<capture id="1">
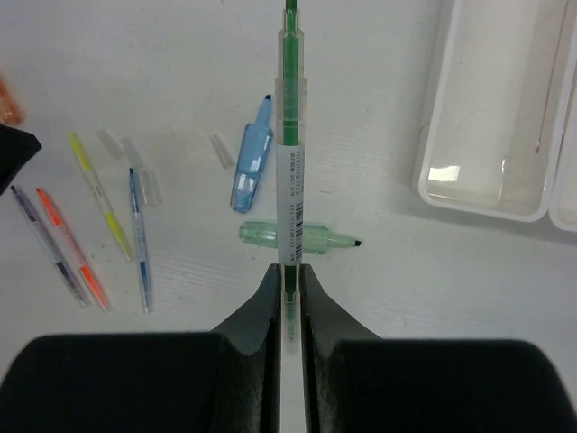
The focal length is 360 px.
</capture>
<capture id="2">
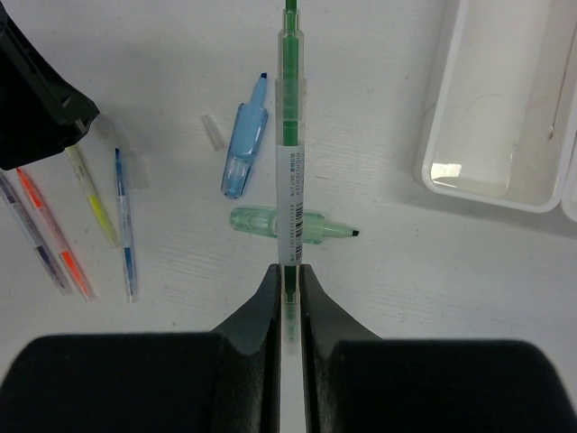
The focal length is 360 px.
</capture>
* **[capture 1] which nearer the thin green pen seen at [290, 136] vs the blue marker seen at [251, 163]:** thin green pen
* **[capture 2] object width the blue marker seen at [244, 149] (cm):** 2.5
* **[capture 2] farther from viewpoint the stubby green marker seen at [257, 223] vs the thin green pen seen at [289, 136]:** stubby green marker
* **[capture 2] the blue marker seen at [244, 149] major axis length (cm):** 11.3
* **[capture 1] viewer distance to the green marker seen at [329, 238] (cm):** 33.1
